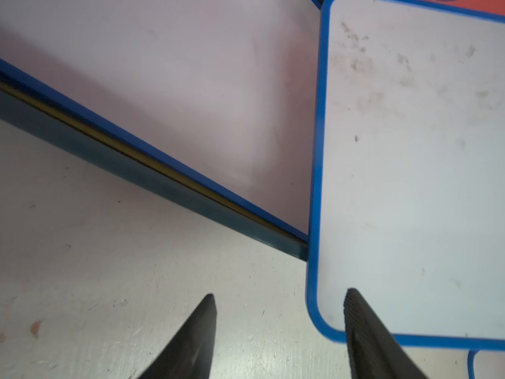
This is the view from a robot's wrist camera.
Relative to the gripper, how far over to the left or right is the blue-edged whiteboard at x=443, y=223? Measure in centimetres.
Right 10.2 centimetres
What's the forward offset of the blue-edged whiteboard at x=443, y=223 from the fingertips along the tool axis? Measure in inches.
About 1.6 inches
